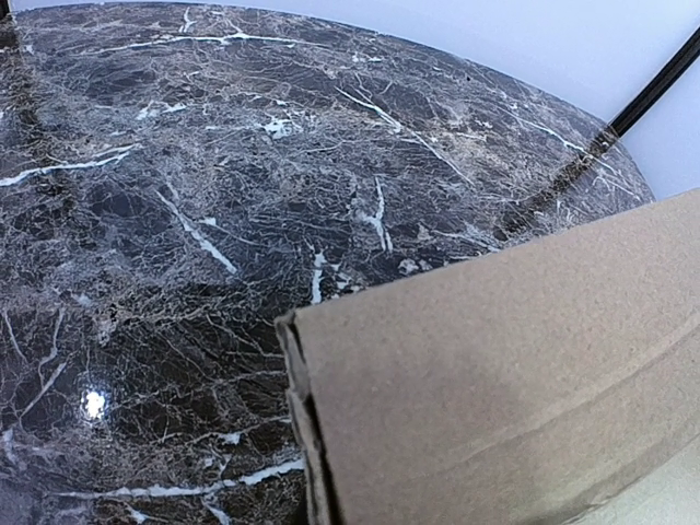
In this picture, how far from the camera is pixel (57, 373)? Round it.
17 centimeters
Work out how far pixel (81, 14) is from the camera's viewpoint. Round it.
32 centimeters
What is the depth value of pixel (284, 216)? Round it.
26 centimeters
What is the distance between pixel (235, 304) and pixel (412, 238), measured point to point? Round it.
14 centimeters
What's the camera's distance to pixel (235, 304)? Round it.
22 centimeters
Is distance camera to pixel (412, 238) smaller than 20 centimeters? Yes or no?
No
